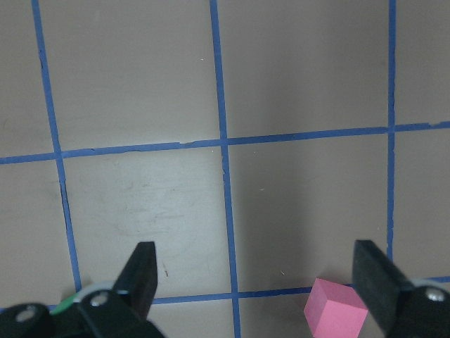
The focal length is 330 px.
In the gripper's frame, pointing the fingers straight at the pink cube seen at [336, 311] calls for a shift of 12.6 centimeters to the right and 21.2 centimeters down.
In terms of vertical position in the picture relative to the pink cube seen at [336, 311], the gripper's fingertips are further up.
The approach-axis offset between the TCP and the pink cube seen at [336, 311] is 25.1 centimeters.
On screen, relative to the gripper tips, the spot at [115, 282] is lower.
